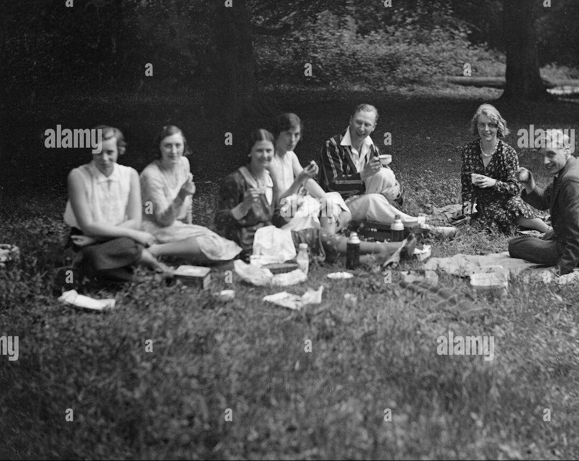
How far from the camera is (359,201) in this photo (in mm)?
6923

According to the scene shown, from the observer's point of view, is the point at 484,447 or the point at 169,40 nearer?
the point at 484,447

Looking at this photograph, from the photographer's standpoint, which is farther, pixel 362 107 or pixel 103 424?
pixel 362 107

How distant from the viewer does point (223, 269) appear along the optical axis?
20.6 ft

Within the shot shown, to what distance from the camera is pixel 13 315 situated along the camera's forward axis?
19.4 feet

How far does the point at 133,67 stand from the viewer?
6.89 metres

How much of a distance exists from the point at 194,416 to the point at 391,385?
130cm

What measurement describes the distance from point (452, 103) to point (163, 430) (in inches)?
173

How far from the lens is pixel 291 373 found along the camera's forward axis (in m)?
5.38

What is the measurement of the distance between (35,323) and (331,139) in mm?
2773

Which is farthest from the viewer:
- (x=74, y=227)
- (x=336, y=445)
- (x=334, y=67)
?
(x=334, y=67)

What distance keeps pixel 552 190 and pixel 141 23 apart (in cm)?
370

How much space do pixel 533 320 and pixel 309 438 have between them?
7.18 ft

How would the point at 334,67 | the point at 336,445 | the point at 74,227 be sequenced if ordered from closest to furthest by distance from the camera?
the point at 336,445 → the point at 74,227 → the point at 334,67

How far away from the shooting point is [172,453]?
5.02 m

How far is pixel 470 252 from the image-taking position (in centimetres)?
718

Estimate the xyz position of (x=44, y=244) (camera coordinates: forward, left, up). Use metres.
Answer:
(6.15, 1.81, -0.10)

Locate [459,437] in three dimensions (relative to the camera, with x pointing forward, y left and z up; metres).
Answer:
(5.12, -1.06, -1.29)

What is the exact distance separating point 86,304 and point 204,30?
8.66 feet

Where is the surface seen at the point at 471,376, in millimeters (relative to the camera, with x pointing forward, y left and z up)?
(5482, -1213, -974)

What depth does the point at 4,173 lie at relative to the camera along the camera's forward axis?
6.73 metres

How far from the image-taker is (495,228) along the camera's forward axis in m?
7.47
